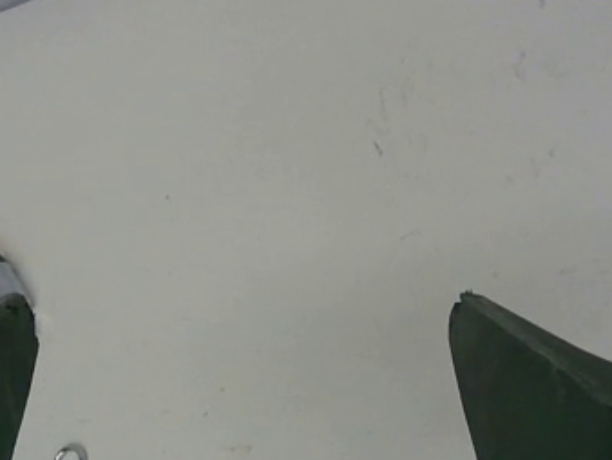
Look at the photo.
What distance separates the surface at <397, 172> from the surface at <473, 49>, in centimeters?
10.4 centimeters.
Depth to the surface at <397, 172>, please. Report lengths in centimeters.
45.2 centimeters.
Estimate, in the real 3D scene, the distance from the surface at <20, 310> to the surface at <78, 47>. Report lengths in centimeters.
52.7 centimeters.
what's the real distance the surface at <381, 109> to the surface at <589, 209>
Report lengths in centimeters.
14.8 centimeters.
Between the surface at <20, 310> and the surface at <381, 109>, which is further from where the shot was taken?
The surface at <381, 109>.
